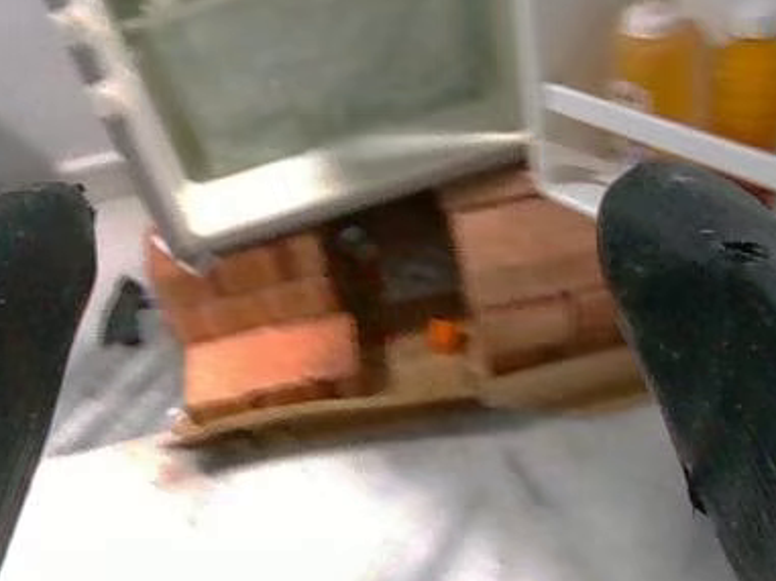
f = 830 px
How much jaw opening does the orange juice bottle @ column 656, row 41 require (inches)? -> Best guess: 2.6 inches.
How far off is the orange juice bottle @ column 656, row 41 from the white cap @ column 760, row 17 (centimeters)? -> 7.7 centimeters
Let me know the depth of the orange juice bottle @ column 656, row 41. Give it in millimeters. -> Maybe 621 millimeters.
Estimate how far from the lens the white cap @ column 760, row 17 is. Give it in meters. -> Around 0.558 meters.
